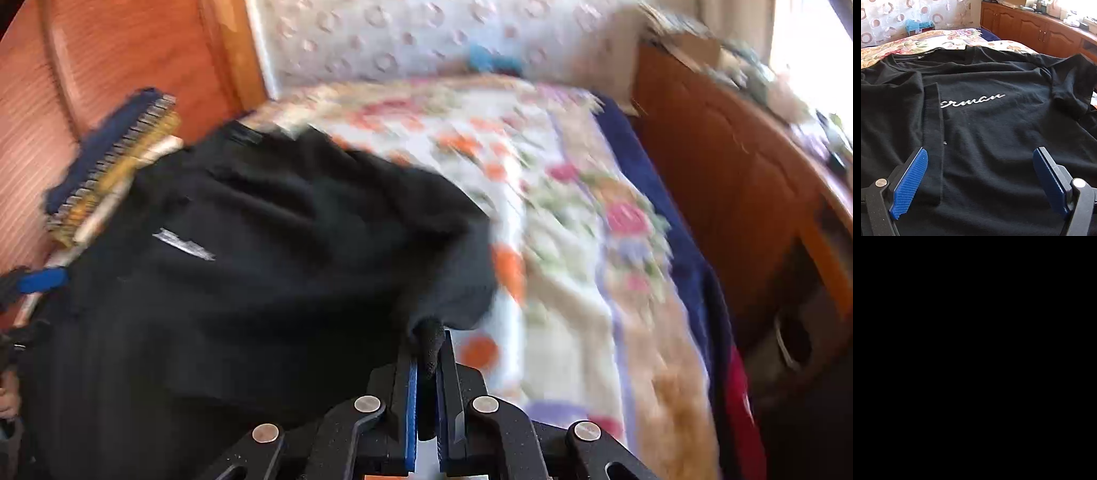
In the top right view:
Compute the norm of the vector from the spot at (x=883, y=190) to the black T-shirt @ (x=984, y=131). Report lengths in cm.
14.8
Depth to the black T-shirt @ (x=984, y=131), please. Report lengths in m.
0.202
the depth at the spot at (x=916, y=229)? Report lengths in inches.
4.3
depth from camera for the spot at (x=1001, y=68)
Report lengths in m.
0.305
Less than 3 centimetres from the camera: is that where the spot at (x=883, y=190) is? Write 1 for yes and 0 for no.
0
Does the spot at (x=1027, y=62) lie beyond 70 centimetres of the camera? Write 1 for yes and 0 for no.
0
